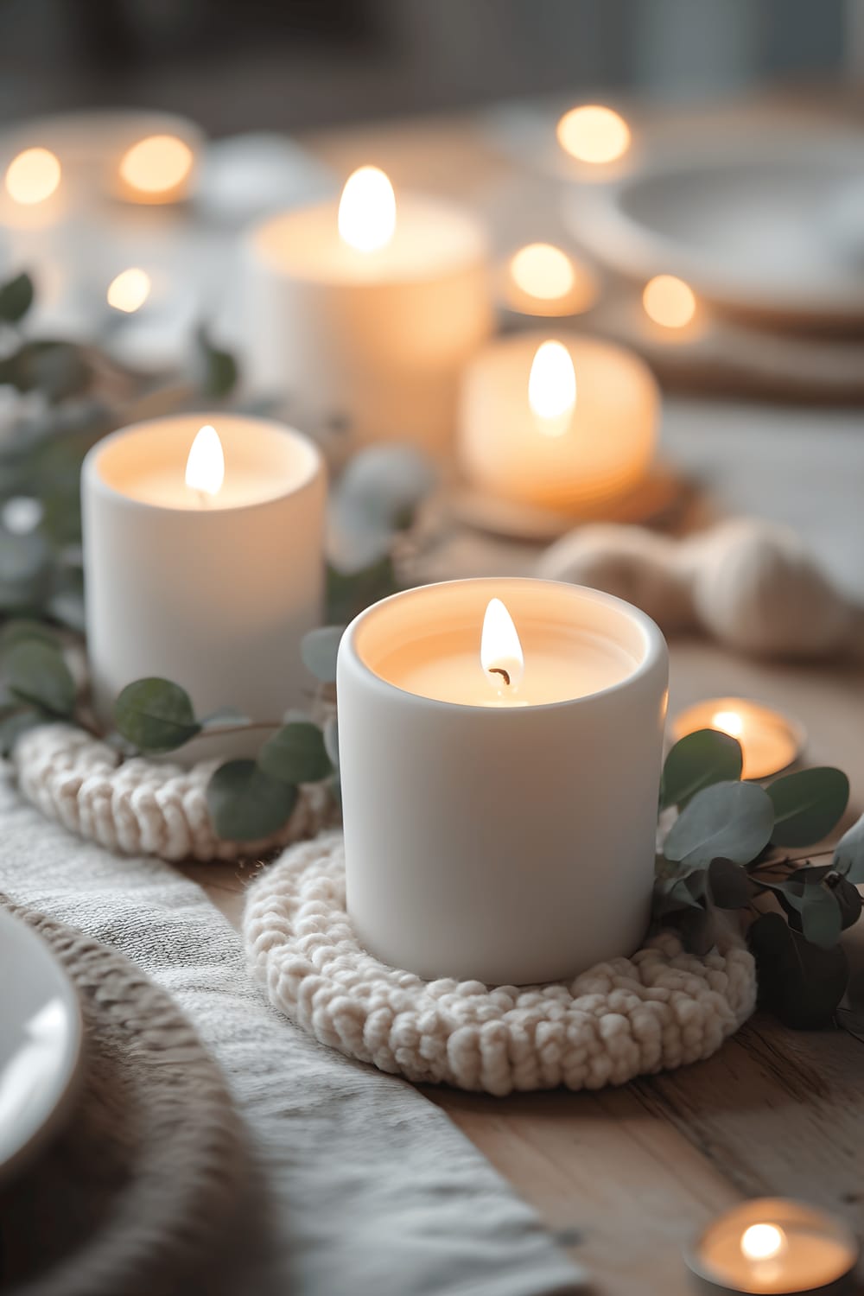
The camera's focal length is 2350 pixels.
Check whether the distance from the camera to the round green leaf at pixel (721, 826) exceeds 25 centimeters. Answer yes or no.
Yes.

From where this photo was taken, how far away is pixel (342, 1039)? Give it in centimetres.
Approximately 57.4 centimeters.

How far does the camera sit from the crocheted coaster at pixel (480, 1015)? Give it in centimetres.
56.2 centimeters.

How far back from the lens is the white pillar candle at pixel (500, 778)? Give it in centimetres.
Estimated at 55.8 centimeters.

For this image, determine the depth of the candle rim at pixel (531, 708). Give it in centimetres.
Roughly 55.2 centimeters from the viewpoint.

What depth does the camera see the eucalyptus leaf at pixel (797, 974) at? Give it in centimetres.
Estimated at 59.0 centimeters.

